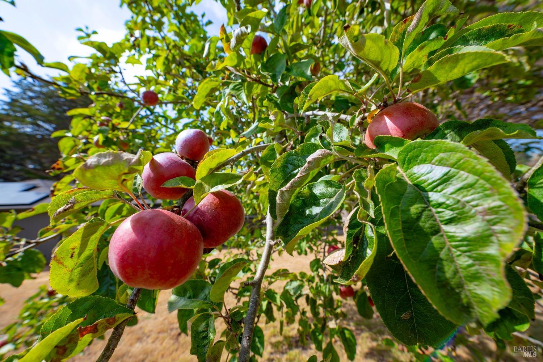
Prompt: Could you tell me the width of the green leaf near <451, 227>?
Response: 6.2 cm

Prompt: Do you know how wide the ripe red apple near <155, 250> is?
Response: 7.1 cm

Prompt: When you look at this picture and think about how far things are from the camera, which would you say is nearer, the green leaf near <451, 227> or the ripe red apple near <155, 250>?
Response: the green leaf

